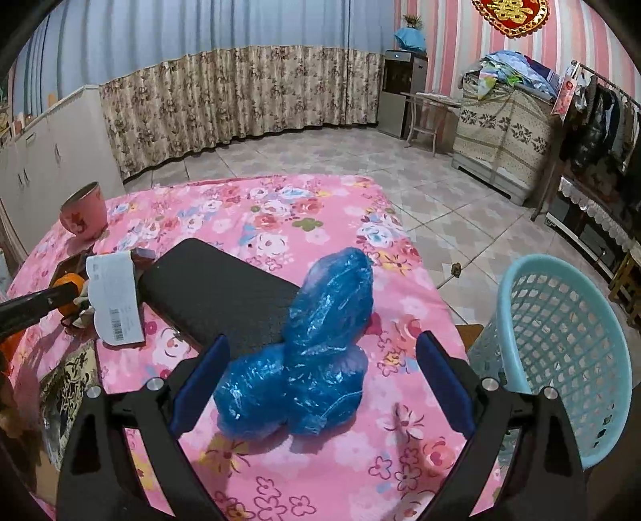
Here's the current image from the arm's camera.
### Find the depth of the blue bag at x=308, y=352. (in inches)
Roughly 4.5in

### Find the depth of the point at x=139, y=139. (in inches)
Roughly 57.5in

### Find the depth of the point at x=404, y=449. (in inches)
Roughly 4.3in

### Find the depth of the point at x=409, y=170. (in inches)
Roughly 63.8in

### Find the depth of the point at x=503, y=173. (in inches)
Roughly 55.2in

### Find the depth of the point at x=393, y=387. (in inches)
Roughly 5.6in

